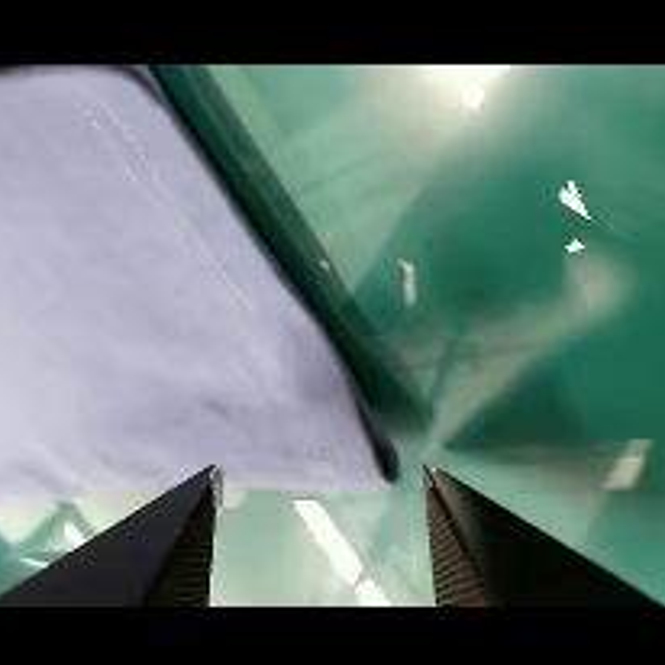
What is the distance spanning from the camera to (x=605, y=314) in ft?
0.47

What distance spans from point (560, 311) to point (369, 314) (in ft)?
0.13

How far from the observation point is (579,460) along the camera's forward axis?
162 mm

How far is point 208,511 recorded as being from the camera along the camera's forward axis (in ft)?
0.48

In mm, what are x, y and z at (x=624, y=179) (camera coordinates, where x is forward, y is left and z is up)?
(129, -48, 25)

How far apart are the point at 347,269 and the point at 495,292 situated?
3.2 centimetres

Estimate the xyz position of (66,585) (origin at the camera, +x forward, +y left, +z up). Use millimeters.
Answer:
(105, 39, -38)

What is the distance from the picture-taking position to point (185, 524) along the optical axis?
132mm

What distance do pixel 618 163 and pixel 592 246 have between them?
0.01m

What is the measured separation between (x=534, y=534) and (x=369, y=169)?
7.4 centimetres

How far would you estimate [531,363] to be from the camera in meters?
0.15

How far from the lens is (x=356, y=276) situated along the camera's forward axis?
0.16 metres

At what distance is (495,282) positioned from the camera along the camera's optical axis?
0.484 ft

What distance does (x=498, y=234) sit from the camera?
0.14 m

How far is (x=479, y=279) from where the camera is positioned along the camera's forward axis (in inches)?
5.85

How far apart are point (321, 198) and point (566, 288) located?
0.05m

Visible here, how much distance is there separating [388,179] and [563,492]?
81mm

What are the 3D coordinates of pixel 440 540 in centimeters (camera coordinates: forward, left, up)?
(15.9, -2.3, -4.5)
